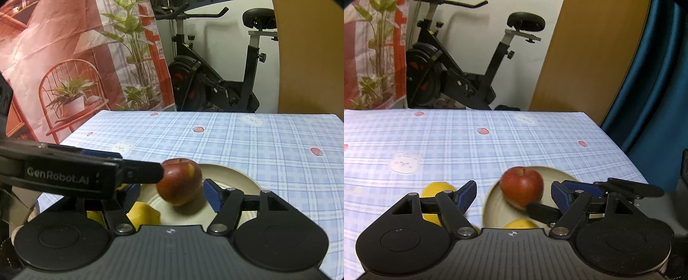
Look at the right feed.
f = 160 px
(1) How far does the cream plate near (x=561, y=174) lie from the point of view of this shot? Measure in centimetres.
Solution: 27.3 cm.
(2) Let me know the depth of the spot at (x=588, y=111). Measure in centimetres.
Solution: 59.3 cm.
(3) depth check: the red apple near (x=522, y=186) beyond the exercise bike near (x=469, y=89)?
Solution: No.
